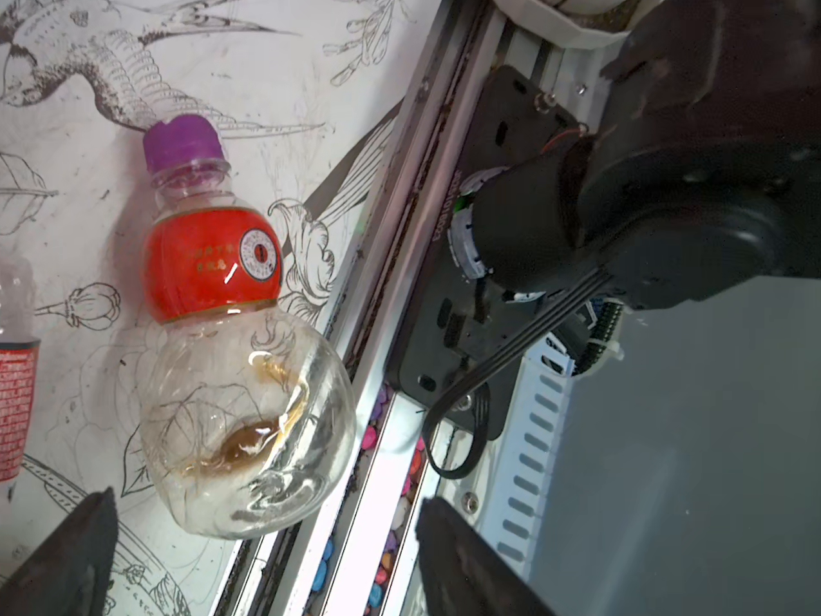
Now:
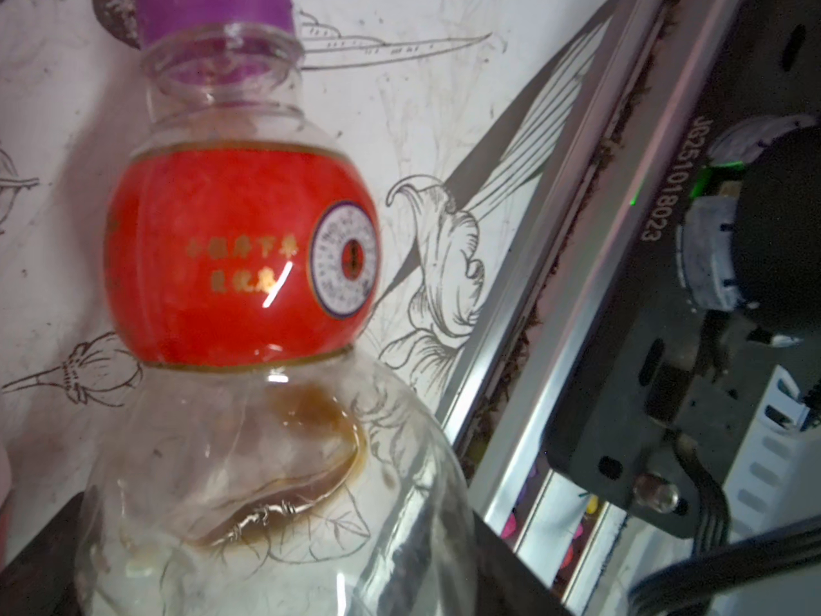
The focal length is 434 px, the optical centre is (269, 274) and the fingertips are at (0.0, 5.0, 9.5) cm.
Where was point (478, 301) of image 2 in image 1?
[332, 276]
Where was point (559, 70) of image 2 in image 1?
[368, 143]
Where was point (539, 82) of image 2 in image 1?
[357, 150]
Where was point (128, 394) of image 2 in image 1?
[108, 322]
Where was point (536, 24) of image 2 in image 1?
[351, 119]
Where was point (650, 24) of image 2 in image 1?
[434, 123]
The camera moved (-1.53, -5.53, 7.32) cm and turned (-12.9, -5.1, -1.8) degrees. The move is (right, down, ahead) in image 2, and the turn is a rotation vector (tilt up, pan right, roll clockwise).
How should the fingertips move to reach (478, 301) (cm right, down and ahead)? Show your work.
In image 1: (332, 276)
Lens distortion: small
With the camera's turn undone = (332, 276) rotated by (12.9, 5.1, 1.8) degrees = (376, 179)
Shift in y = 179 - 301 = -122 px
Pixels from centre = 179 - 274 = -95 px
Depth = (focal length × move down - pixels from centre × move ahead) / shift = (434 × (-5.53) - (-95) × 7.32) / (-122) = (-2400.02 - (-695.4)) / (-122) = -1704.62 / (-122) = 14.0 cm
Right of the camera = (x - centre x) × depth / focal length = (478 - 269) × 14.0 / 434 = 6.7 cm
Down from the camera = (y - centre y) × depth / focal length = (301 - 274) × 14.0 / 434 = 0.9 cm
From the fingertips = (right, down, depth) - fingertips = (6.7, 0.9, 14.0) - (0.0, 5.0, 9.5) = (6.7, -4.1, 4.5) cm
Between the fingers? no
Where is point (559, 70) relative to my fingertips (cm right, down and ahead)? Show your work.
In image 1: (368, 143)
Lens distortion: small
With the camera's turn undone = (368, 143) rotated by (12.9, 5.1, 1.8) degrees = (429, 25)
Shift in x = 429 - 559 = -130 px
Pixels from centre = 429 - 269 = 160 px
Depth = (focal length × move right - pixels from centre × move ahead) / shift = (434 × (-1.53) - 160 × 7.32) / (-130) = (-664.02 - 1171.2) / (-130) = -1835.22 / (-130) = 14.1 cm
Right of the camera ≈ 9.5 cm
Down from the camera ≈ -6.2 cm
From the fingertips = (right, down, depth) - fingertips = (9.5, -6.2, 14.1) - (0.0, 5.0, 9.5) = (9.5, -11.2, 4.6) cm
Between the fingers? no
